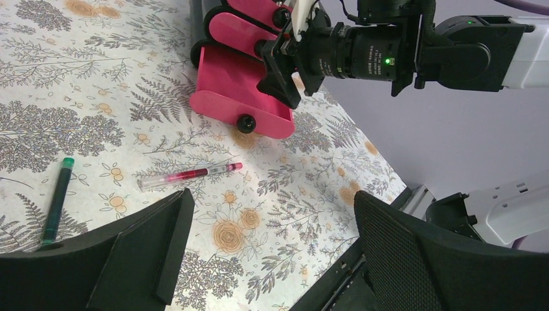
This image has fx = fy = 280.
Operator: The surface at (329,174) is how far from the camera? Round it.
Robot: roughly 0.52 metres
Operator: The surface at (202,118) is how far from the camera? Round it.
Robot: roughly 0.43 metres
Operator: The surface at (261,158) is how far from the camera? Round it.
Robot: roughly 0.45 metres
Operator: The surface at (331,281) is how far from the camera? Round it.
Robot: roughly 0.38 metres
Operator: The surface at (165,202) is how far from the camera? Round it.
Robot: roughly 0.12 metres
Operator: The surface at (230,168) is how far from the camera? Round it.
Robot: roughly 0.39 metres
